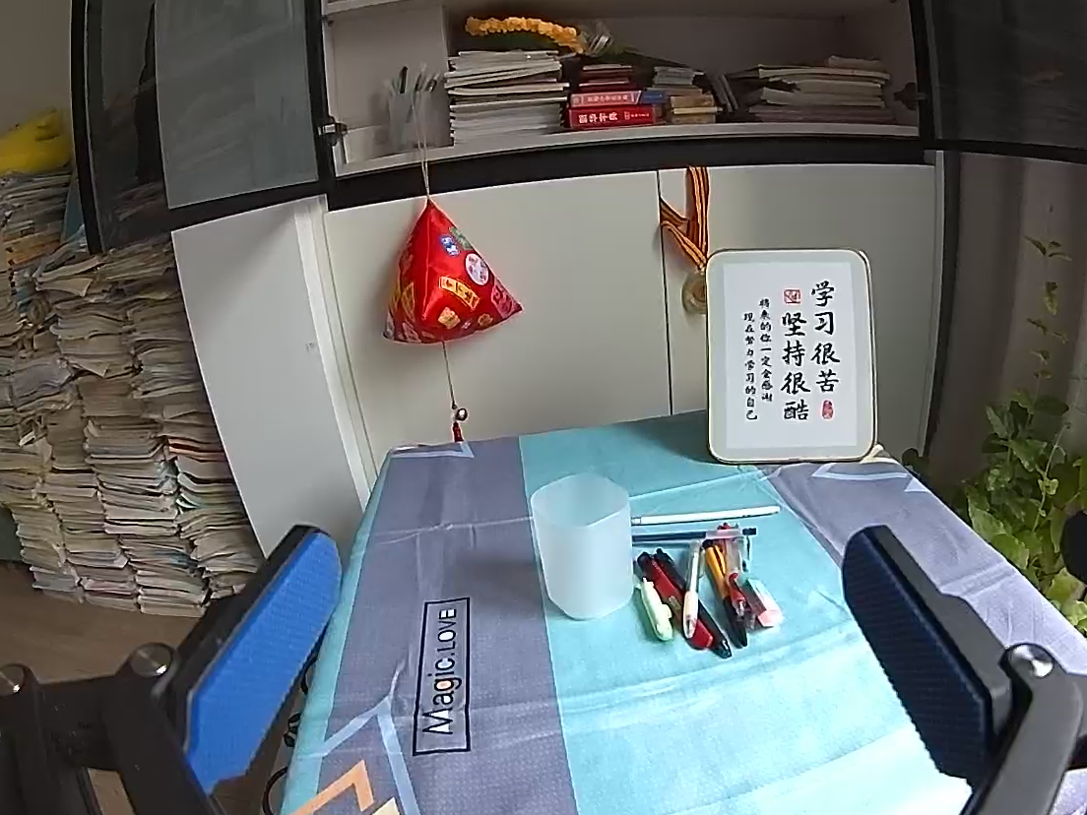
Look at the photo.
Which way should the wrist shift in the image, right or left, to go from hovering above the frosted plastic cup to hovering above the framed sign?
Right
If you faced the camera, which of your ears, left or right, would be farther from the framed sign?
Right
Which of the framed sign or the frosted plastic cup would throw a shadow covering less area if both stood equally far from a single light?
The frosted plastic cup
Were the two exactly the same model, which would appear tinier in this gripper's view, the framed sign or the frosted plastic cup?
The framed sign
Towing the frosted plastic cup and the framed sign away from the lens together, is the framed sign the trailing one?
No
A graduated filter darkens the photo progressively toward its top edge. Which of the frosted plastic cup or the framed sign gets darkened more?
The framed sign
